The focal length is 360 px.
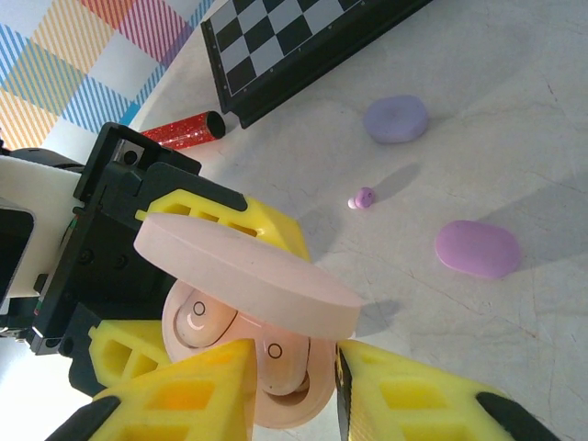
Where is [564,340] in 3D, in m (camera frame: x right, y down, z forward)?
(0.194, 0.084, 0.253)

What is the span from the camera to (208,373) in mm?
72

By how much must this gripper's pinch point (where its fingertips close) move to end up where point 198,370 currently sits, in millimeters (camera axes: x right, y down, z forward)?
(-20, -5, -20)

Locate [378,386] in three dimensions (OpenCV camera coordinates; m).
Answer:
(0.017, 0.031, 0.067)

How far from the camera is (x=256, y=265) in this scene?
0.251 feet

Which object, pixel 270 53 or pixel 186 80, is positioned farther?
pixel 186 80

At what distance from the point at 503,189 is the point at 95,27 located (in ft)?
2.035

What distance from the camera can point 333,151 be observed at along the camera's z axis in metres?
0.394

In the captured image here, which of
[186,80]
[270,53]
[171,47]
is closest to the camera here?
[270,53]

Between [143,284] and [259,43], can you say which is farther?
[259,43]

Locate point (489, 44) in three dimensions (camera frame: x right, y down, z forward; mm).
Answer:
(187, -166, 335)

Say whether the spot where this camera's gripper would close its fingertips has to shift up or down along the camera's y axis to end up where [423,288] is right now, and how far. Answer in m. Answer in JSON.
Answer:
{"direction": "down", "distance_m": 0.023}

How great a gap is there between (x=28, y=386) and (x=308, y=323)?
0.713m

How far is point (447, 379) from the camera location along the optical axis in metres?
0.068

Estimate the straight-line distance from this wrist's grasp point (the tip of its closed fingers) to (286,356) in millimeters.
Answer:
5

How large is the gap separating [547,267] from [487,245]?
0.048m

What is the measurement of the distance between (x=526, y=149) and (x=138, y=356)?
32.1 cm

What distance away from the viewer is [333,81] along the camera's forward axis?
1.374 ft

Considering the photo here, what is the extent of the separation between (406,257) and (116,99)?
0.587 m

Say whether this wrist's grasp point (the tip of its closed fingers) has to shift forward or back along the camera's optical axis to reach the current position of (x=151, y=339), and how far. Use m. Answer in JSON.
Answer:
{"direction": "forward", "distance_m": 0.029}

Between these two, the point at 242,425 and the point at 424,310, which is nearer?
the point at 242,425

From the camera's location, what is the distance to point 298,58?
0.402 meters

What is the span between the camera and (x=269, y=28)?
17.26 inches

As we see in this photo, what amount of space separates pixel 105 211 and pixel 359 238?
261 millimetres

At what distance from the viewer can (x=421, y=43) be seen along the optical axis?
0.373 meters

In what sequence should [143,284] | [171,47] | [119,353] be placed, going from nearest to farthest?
1. [119,353]
2. [143,284]
3. [171,47]

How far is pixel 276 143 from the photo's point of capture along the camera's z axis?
440mm
